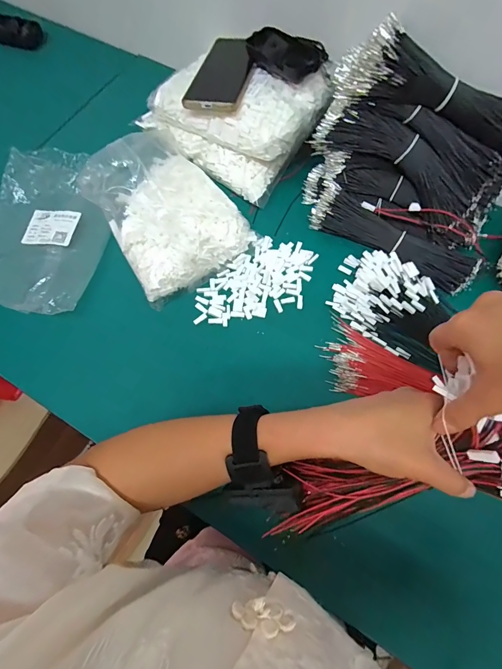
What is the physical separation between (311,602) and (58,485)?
20.8cm

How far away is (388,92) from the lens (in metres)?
0.414

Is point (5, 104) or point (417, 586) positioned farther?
point (5, 104)

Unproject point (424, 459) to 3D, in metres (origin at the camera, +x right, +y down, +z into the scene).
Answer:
(0.127, 0.092, 0.247)

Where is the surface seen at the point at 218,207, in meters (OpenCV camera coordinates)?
(-0.047, -0.182, 0.481)

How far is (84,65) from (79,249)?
0.626 metres

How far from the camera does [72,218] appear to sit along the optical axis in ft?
1.634

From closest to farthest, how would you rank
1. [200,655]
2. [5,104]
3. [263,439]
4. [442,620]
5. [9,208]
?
[200,655] → [263,439] → [442,620] → [9,208] → [5,104]

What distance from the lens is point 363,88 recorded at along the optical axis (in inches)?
16.40

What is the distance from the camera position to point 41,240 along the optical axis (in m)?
0.487

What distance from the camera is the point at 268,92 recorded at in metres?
0.469

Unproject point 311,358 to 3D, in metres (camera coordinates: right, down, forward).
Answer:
(0.080, 0.031, 0.442)

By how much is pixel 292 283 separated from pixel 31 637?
0.419 m

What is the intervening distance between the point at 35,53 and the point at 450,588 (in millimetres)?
1198

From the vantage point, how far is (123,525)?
0.262 metres

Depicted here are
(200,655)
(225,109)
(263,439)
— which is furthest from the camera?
(225,109)

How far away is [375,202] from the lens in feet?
1.592

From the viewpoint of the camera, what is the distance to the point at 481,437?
24.1cm

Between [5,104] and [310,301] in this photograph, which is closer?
[310,301]

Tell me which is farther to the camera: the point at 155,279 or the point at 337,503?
the point at 155,279

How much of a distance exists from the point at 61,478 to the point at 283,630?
190mm

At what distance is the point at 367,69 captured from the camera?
40.4 cm

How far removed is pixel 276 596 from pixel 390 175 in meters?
0.496
